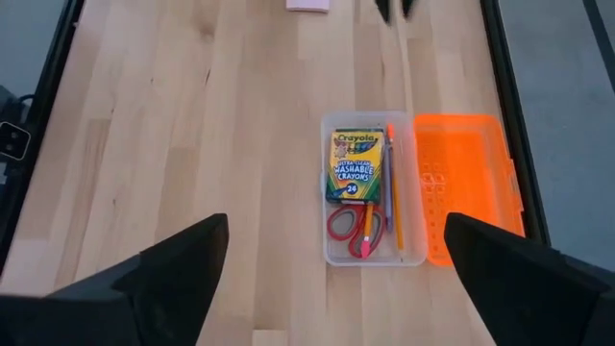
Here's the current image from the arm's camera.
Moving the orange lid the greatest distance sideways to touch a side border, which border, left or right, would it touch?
Left.
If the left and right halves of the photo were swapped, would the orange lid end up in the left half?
Yes.
